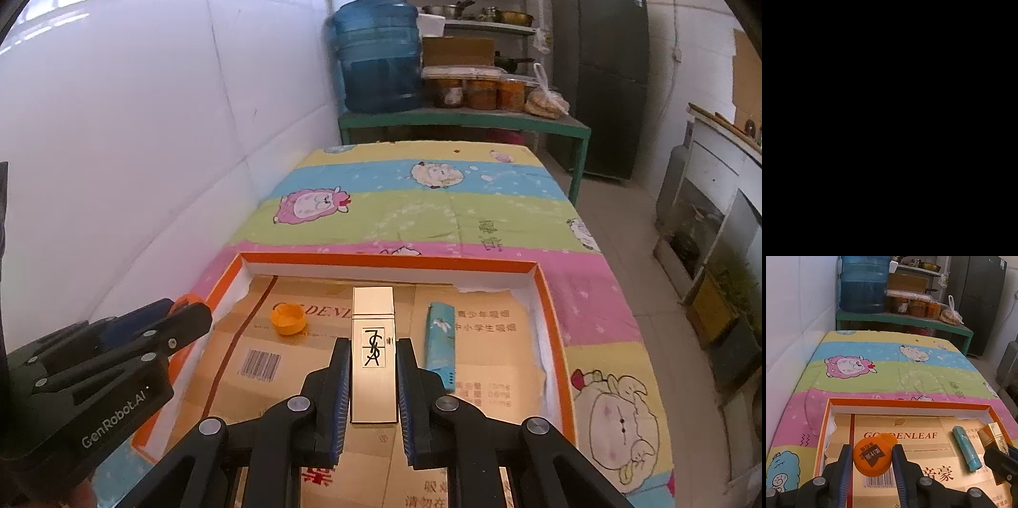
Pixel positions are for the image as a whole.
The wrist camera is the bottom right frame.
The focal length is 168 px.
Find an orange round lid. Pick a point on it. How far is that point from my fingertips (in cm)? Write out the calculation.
Where the fingertips would meet: at (872, 450), depth ≈ 13.1 cm
Orange round lid: at (872, 458), depth ≈ 11.7 cm
Ahead = object depth - fingertip depth = 11.7 - 13.1 = -1.4 cm
Right of the fingertips ≈ 0.0 cm
Down from the fingertips ≈ 0.3 cm
Total distance = √(ahead² + right² + down²) = √((-1.4)² + 0.0² + 0.3²) = 1.4 cm
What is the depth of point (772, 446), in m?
0.213
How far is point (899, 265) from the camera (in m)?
1.302
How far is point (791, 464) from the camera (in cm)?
19.3
